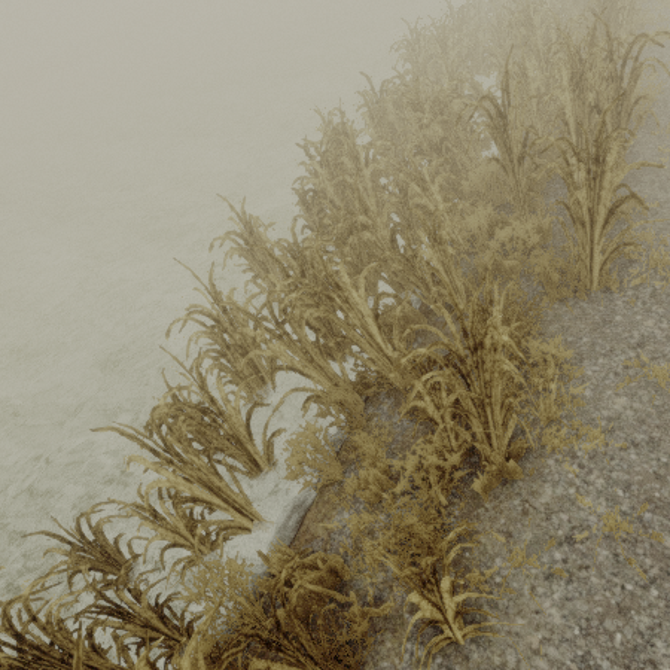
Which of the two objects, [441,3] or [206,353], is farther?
[441,3]

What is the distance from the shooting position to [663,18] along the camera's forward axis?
9.89m

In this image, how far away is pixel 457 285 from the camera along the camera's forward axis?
502 centimetres

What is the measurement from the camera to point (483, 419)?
3500 millimetres

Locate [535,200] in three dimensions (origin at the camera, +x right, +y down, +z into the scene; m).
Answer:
(2.84, -1.91, 6.44)

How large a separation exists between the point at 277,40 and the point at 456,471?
107ft

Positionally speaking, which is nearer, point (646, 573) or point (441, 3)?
point (646, 573)

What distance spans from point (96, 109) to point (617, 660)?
34.8m

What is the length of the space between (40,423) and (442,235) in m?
6.46

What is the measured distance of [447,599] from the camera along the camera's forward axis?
252 centimetres

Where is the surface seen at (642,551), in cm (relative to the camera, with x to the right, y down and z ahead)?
(205, 143, 307)

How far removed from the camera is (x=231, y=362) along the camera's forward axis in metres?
5.41

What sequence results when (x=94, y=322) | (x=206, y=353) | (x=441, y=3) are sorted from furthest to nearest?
(x=441, y=3) → (x=94, y=322) → (x=206, y=353)

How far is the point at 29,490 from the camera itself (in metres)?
6.41

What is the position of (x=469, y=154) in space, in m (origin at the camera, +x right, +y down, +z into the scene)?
(2.15, -2.87, 7.26)

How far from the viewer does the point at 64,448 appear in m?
6.78

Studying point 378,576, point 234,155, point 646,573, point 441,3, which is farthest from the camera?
point 441,3

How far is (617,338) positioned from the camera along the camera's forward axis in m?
4.32

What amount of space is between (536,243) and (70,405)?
22.9 ft

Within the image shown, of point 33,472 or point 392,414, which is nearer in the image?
point 392,414

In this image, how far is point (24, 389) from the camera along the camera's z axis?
27.3 feet
